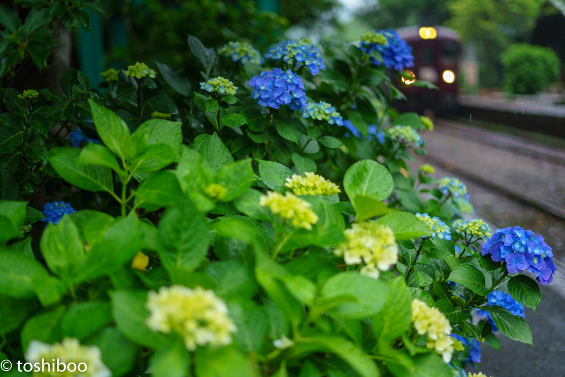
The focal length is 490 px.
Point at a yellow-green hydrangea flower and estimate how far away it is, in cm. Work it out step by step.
Pixel: (190, 315)
Opposite edges: (147, 299), (234, 331)
Span in pixels = sqrt((234 - 147)^2 + (331 - 299)^2) = 93 px
Physical span ≈ 12.4 cm
Distance from the camera = focal length * physical span / span in pixels = 490 * 12.4 / 93 = 65.3 cm
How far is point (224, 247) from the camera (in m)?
0.845
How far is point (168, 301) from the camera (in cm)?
65.9
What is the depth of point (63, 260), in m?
0.760
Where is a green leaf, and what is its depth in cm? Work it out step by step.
Pixel: (183, 237)
Opposite edges: (180, 270), (186, 197)
Span in pixels = sqrt((186 - 180)^2 + (270 - 197)^2) = 73 px
Physical span ≈ 11.3 cm
Distance from the camera = focal length * physical span / span in pixels = 490 * 11.3 / 73 = 75.8 cm
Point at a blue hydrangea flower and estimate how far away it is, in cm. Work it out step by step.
Pixel: (522, 253)
Opposite edges: (490, 237), (556, 269)
Span in pixels = sqrt((556 - 490)^2 + (269 - 237)^2) = 73 px
Physical span ≈ 14.9 cm
Distance from the camera = focal length * physical span / span in pixels = 490 * 14.9 / 73 = 100.0 cm
